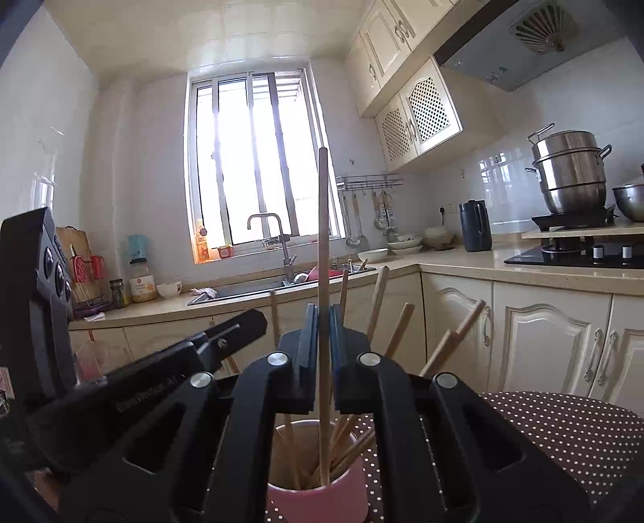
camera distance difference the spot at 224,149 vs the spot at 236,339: 133.3 cm
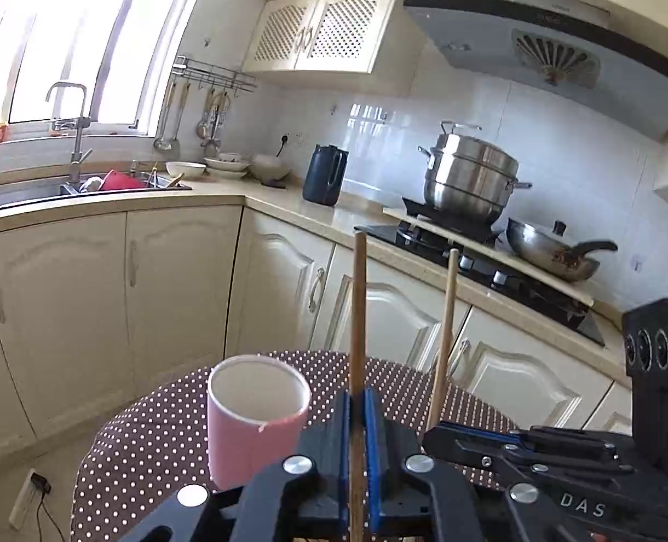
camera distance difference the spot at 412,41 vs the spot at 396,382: 66.9 cm
